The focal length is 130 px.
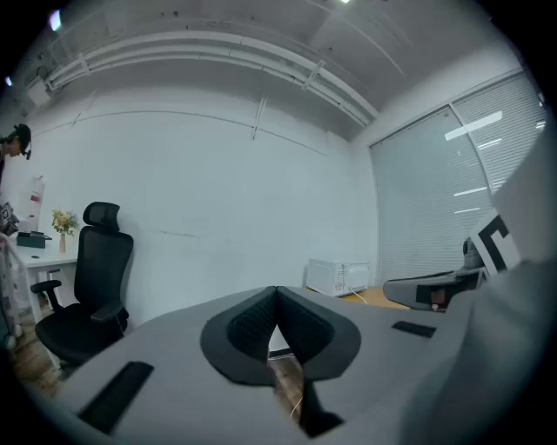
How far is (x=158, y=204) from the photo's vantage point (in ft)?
2.34

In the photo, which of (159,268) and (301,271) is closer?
(159,268)

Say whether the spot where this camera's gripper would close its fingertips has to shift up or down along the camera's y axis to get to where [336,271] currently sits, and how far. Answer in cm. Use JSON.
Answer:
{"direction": "down", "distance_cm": 26.4}

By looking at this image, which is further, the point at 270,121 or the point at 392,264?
the point at 270,121

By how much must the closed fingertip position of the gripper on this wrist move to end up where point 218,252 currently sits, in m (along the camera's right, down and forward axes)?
(-0.419, 0.152, 0.747)

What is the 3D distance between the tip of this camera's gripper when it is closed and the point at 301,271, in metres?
1.09

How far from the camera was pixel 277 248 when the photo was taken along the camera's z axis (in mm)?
1044

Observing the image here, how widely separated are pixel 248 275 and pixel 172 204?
74.1 cm

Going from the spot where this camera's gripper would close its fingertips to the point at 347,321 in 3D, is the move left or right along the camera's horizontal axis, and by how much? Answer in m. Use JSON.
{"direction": "right", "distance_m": 0.029}

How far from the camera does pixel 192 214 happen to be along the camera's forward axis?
0.81 metres

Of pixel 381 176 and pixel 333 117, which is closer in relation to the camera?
pixel 381 176

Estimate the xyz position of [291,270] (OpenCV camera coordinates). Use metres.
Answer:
(0.110, 0.407, 1.074)

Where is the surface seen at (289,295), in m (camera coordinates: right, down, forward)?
(0.008, 0.054, 0.090)

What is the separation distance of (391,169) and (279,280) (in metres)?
1.63

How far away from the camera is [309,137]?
1.37m

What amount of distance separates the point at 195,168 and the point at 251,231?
645 mm

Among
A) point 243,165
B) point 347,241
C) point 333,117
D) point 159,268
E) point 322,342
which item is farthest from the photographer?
point 333,117

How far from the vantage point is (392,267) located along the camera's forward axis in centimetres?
100.4

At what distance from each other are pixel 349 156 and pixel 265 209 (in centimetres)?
156.5

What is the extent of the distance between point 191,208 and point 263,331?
3.119 feet

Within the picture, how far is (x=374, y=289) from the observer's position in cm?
94.5

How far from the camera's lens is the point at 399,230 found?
1.01 meters

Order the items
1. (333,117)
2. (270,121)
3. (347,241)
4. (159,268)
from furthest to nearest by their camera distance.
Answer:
1. (333,117)
2. (347,241)
3. (270,121)
4. (159,268)

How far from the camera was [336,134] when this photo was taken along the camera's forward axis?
162.2 centimetres

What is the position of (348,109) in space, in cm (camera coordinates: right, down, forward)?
(89.0, -144.5, 123.0)

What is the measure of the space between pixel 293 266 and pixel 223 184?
2.857 ft

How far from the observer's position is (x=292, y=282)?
1068 mm
